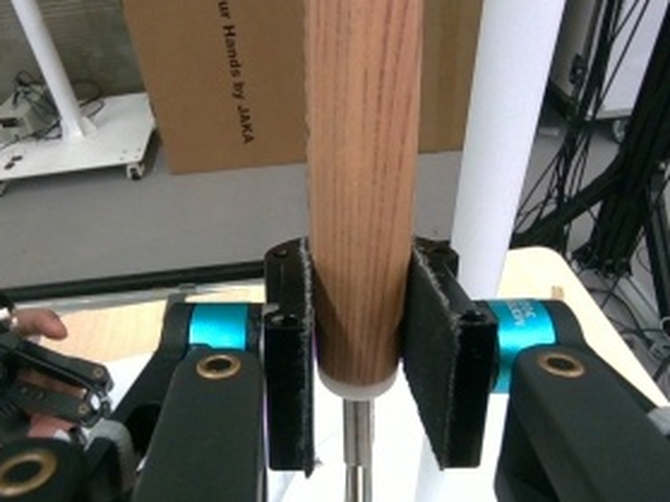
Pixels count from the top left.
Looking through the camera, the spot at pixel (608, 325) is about 1.7 feet away.
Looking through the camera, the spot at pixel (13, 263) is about 5.5 feet away.
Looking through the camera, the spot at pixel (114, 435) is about 0.2 feet away.
